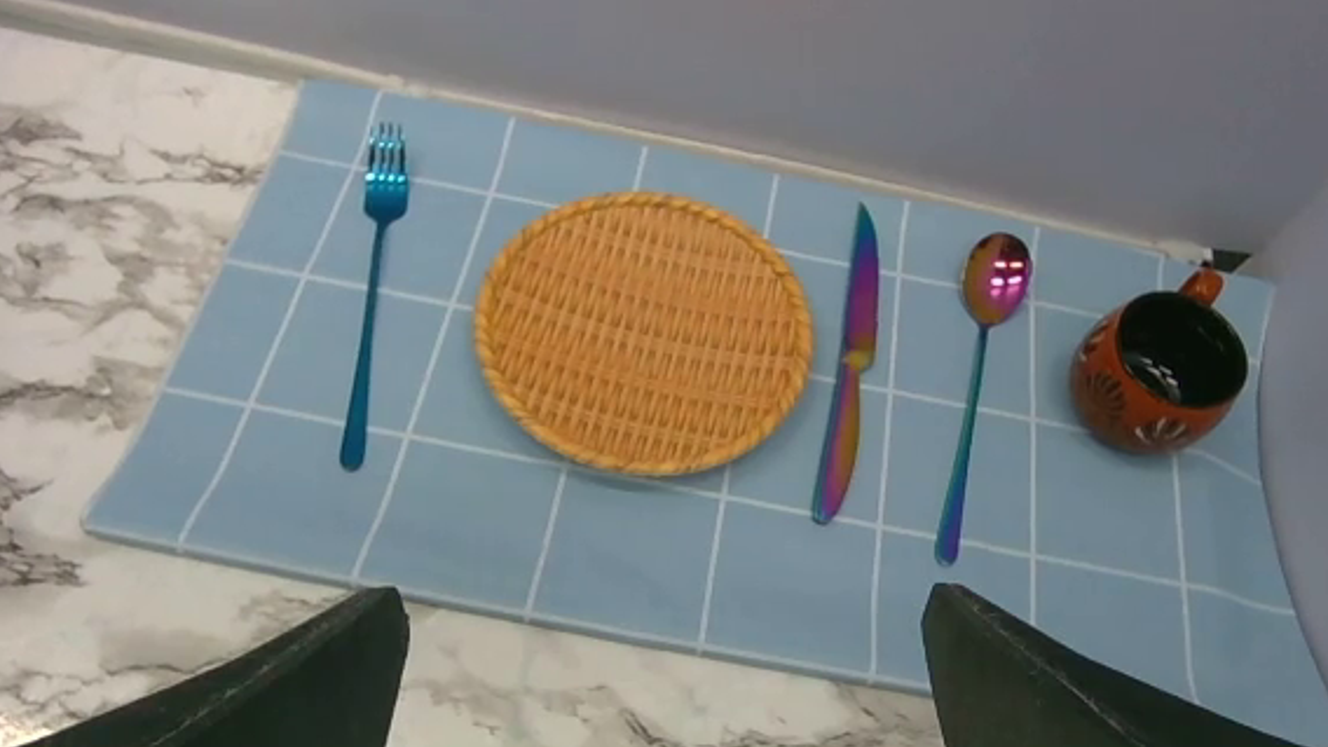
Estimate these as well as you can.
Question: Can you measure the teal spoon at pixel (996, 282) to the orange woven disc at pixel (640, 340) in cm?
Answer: 20.8 cm

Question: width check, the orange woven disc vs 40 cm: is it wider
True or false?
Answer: false

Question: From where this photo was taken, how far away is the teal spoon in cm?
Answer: 52.6 cm

